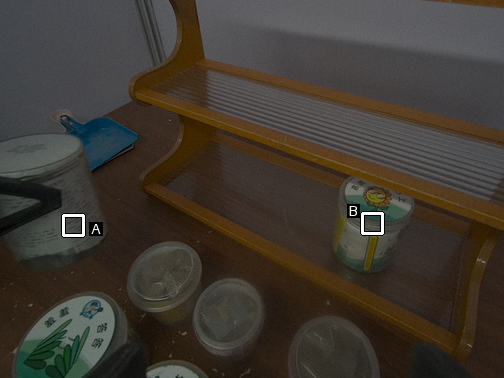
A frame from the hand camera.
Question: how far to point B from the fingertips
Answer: My estimate: 25 cm.

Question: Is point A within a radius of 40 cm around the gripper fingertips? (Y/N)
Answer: Y

